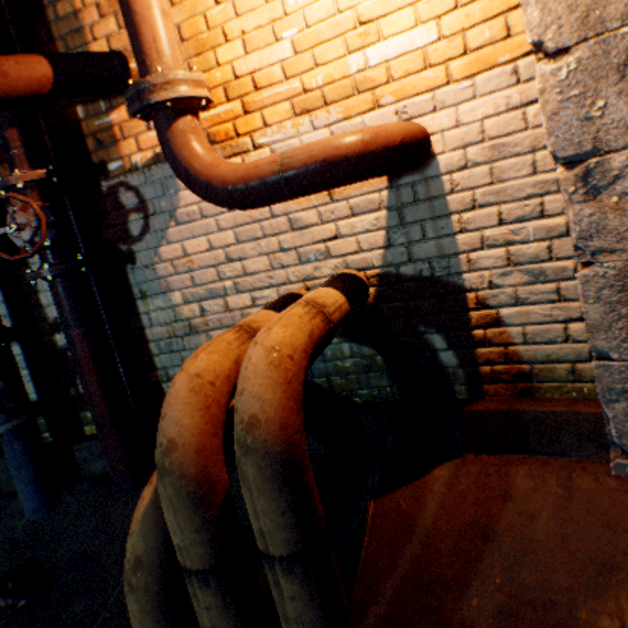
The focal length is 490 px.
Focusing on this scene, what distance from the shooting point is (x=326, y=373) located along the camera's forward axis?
8.98 ft

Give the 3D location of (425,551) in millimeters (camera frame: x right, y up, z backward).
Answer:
(472, -987, -2137)

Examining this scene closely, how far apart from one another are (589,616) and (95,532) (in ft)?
8.22

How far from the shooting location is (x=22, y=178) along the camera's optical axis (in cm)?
251

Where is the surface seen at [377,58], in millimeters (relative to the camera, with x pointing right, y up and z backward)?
(290, 1162, -2099)

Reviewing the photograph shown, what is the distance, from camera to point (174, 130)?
2.17 metres

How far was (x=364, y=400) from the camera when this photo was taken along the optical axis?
106 inches

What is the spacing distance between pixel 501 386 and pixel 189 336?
1.78 metres

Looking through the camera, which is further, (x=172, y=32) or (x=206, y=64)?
(x=206, y=64)

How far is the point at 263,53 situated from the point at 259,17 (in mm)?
169

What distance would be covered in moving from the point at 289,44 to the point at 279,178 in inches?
30.1

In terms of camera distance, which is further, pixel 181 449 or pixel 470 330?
pixel 470 330

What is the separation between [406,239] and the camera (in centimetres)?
230

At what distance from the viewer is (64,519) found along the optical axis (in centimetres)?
307

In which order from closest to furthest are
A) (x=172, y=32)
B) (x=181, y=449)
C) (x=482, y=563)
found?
1. (x=181, y=449)
2. (x=482, y=563)
3. (x=172, y=32)

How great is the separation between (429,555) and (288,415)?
3.59 ft

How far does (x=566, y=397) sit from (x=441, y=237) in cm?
89

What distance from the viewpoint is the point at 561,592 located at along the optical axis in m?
1.80

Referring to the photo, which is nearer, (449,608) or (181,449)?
(181,449)

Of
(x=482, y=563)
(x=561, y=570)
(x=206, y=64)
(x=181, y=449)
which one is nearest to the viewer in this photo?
(x=181, y=449)

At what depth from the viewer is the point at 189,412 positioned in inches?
64.1

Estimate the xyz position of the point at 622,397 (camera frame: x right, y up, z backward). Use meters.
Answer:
(1.18, -0.31, -1.85)

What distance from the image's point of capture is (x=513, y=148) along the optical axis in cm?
194
